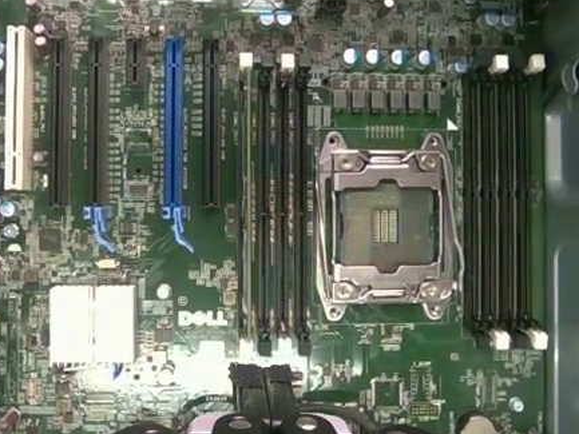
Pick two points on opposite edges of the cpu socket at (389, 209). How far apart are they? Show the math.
Physical size ~ 8.4 cm
Edges: (389, 151), (389, 303)
Apparent size = 303 - 151 = 152 px
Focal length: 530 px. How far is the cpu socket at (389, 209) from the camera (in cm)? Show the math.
Depth = focal length * physical size / apparent size = 530 * 8.4 / 152 = 29.3 cm
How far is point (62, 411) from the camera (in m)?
0.285
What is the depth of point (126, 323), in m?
0.280
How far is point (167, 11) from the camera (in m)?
0.292
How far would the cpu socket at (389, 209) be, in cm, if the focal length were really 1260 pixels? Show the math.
Depth = focal length * physical size / apparent size = 1260 * 8.4 / 152 = 69.6 cm
